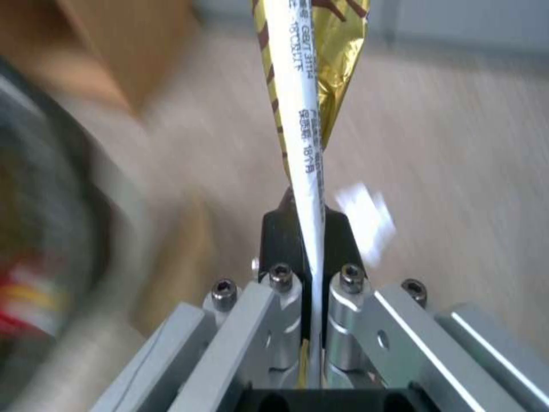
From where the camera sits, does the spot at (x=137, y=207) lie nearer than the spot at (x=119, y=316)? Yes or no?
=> no
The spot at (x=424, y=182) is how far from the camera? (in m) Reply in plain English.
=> 0.532 m, roughly.
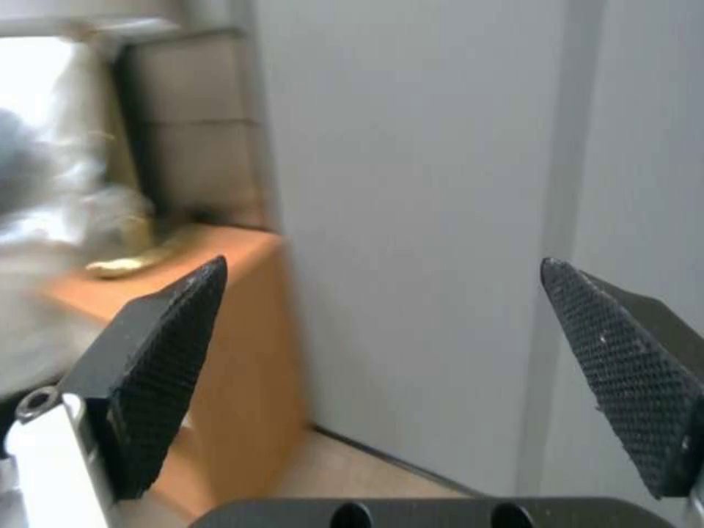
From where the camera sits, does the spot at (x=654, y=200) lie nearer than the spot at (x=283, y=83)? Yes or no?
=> yes
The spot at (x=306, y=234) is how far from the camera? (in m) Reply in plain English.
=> 0.767 m, roughly.
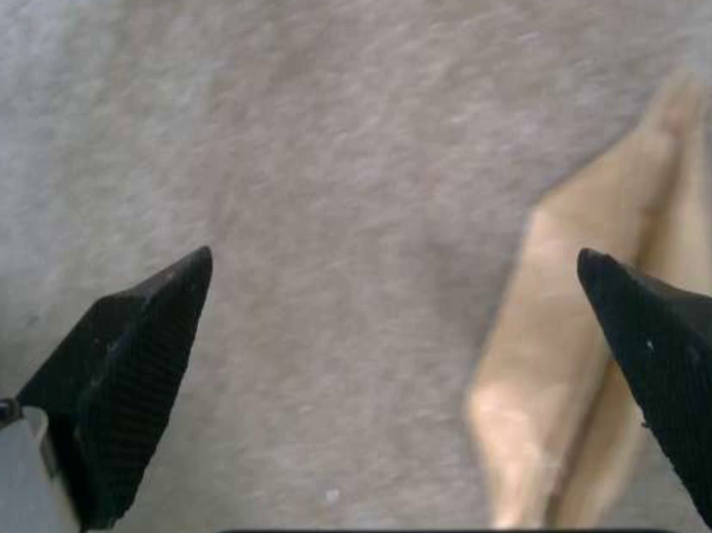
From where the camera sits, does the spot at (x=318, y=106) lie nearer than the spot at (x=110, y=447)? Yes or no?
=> no
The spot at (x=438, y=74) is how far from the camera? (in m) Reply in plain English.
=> 0.292 m, roughly.
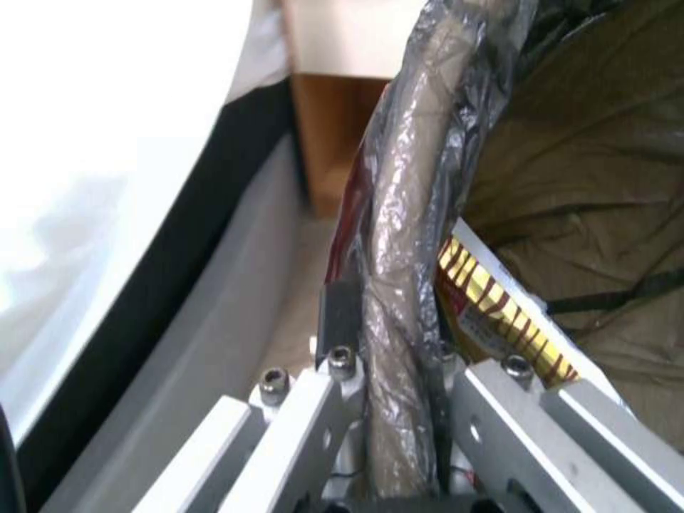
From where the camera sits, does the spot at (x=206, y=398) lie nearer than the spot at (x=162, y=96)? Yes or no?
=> no
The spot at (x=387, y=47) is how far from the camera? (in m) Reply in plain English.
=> 0.523 m, roughly.
